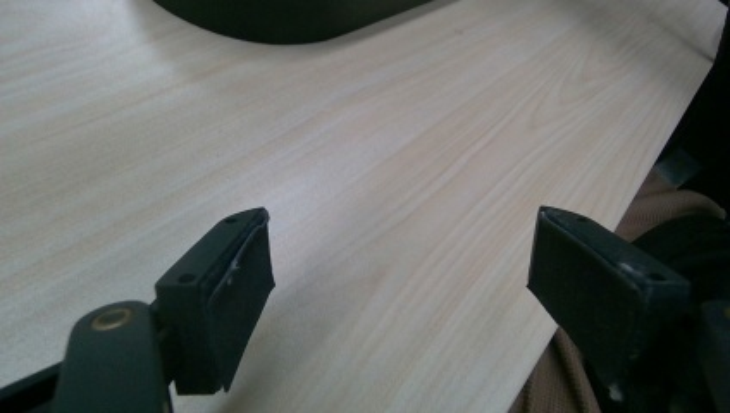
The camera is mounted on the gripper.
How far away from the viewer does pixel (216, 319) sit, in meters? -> 0.07 meters
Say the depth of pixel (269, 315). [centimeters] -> 13 centimeters
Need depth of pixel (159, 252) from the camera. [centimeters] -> 13 centimeters
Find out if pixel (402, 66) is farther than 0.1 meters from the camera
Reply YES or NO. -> YES
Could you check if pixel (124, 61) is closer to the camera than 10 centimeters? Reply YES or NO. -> NO
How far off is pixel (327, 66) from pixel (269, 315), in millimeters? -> 131 millimeters
